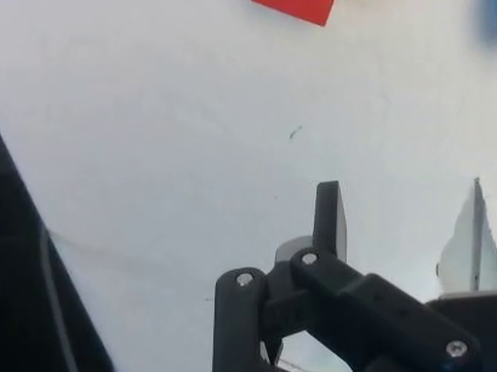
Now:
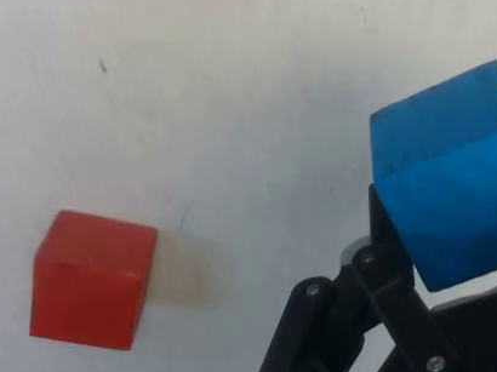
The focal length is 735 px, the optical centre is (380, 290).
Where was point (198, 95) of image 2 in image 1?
out of view
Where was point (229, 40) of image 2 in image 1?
out of view
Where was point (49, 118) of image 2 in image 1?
out of view
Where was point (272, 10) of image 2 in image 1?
out of view
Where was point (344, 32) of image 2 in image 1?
out of view
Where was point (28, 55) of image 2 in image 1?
out of view
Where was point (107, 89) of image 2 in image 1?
out of view
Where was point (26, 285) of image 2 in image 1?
out of view
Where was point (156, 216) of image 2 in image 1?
out of view
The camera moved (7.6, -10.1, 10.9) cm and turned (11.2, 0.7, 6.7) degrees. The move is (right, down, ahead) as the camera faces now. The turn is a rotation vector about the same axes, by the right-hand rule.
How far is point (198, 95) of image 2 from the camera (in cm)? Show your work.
Match in image 1: out of view, so can't triangulate
Estimated depth ~ 36.4 cm
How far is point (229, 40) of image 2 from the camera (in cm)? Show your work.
Match in image 1: out of view, so can't triangulate
Estimated depth ~ 35.1 cm
